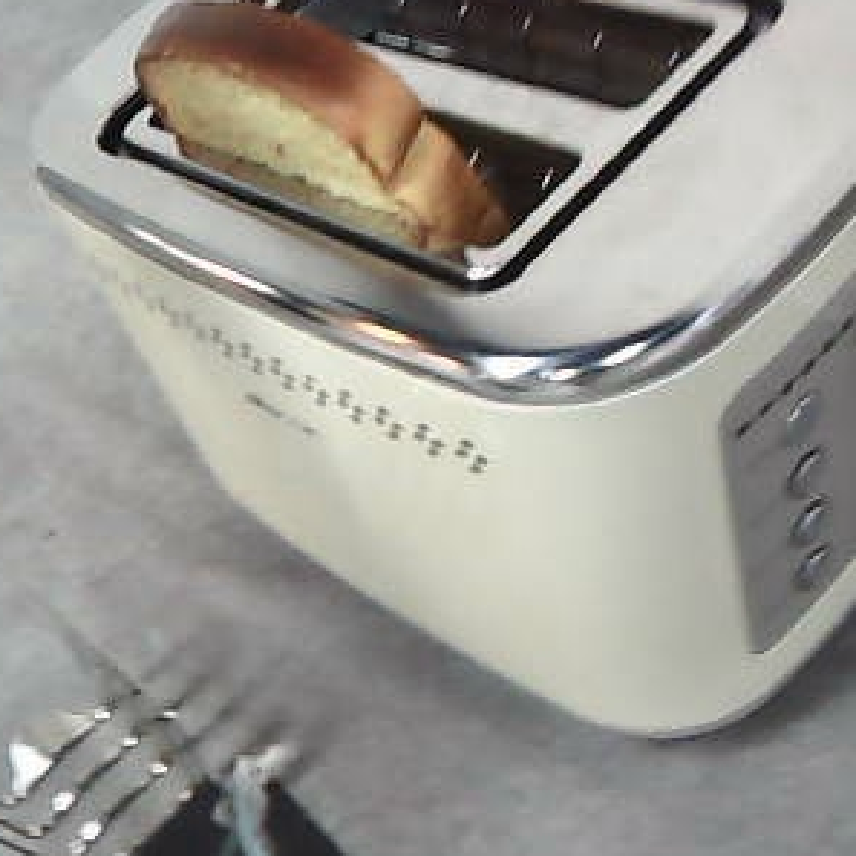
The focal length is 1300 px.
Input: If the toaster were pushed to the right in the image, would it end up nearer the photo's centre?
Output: No
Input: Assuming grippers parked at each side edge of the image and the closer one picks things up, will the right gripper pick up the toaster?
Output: Yes
